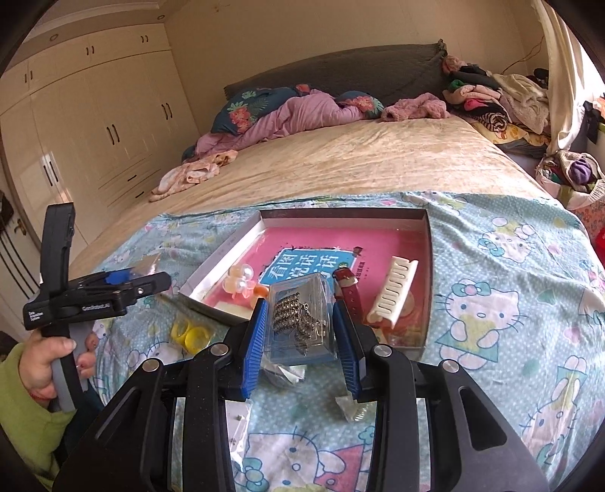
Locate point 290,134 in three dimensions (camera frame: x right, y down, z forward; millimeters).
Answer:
(-64, -758, 1410)

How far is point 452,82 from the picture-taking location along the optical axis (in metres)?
1.030

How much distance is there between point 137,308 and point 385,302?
1.353ft

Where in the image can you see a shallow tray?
[340,214]

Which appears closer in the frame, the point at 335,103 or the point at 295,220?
the point at 295,220

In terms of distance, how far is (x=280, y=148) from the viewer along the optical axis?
107.5 cm

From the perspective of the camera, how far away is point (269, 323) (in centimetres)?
12.1

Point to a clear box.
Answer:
(303,318)

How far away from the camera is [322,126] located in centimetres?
134.3

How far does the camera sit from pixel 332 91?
62.80 inches

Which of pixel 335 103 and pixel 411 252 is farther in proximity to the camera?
pixel 335 103

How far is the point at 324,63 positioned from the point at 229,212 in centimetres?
180.4

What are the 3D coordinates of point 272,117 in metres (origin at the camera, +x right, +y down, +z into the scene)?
(-0.187, -0.867, 1.363)

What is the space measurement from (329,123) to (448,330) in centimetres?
143.0

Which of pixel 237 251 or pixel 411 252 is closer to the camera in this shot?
pixel 411 252

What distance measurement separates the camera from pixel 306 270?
0.314 meters

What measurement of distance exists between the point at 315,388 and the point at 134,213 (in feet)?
4.050

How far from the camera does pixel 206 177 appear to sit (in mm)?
1024

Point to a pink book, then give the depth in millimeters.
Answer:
[321,246], 354 millimeters

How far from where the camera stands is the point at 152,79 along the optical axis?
1751 millimetres
